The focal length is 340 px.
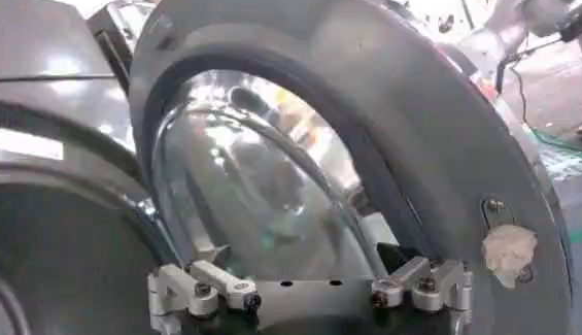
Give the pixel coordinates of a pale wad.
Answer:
(509, 255)

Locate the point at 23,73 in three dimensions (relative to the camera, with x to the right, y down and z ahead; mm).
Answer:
(-338, -118, 423)

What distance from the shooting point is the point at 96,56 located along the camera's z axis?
1.787 feet

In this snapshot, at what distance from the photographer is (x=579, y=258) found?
0.824 metres

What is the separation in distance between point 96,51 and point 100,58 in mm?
13

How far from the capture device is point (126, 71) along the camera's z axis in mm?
668

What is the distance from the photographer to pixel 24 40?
1.456ft

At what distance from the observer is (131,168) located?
1.693 feet

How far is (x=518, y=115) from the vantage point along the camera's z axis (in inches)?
73.30

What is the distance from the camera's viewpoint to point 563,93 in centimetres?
189.2

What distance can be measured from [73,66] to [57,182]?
17.7 centimetres

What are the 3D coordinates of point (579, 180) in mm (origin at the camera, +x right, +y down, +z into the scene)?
(923, 43, 1087)

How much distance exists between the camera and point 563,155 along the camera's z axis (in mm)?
1272
